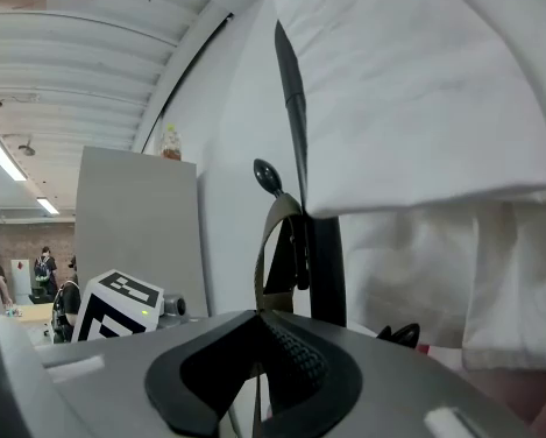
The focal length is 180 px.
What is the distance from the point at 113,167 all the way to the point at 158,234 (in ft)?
0.85

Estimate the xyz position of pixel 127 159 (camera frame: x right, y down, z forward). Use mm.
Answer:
(-462, -200, 448)

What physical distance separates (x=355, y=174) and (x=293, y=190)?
35.2 centimetres

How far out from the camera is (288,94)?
0.13 meters

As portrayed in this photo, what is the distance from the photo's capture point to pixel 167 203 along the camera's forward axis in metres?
0.53

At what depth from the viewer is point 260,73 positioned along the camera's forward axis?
18.77 inches

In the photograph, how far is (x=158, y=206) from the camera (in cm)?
50.9

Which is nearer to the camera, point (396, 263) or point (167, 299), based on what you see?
point (396, 263)

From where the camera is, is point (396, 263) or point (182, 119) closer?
point (396, 263)

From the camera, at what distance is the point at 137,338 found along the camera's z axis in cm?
5.5

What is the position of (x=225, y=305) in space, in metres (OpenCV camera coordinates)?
(-0.159, 0.290, 0.534)

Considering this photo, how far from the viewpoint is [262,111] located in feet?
1.52

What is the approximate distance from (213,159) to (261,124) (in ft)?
0.81

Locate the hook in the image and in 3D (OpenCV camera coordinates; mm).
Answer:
(269, 178), at (-3, -34, 145)

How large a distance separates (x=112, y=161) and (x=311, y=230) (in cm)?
62.4

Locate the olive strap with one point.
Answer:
(276, 211)

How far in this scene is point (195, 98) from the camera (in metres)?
0.80

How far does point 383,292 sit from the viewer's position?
0.332 ft
